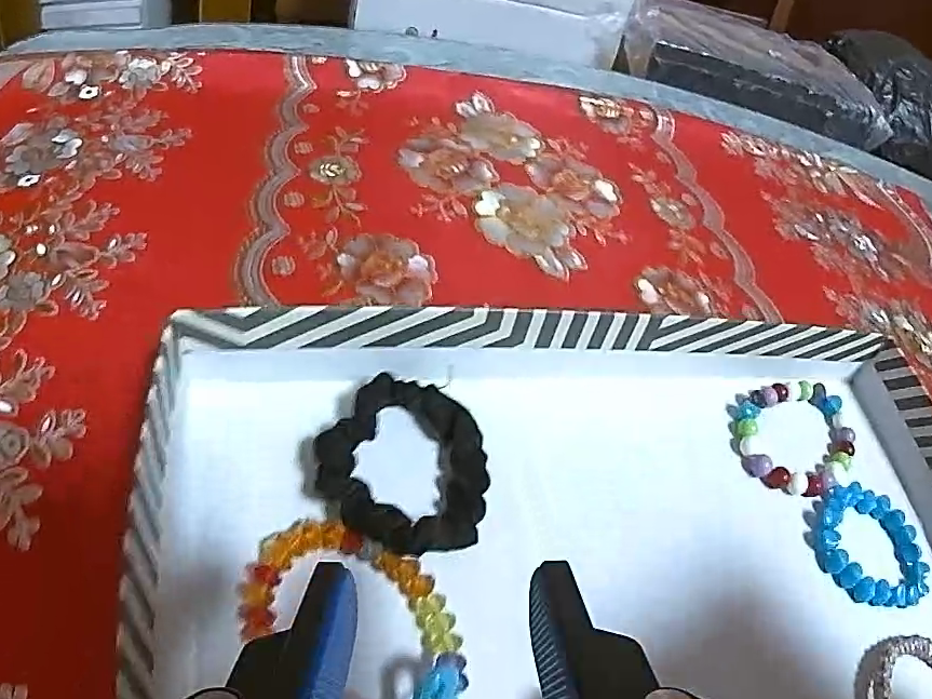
### Let me know whether the black scrunchie exceeds 0.12 metres in width. Answer in JSON.
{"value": false}

### What's the straight distance from the black scrunchie at (447, 531) over to the white tray at (616, 471) (m)? Answer in JSON.
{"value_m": 0.072}

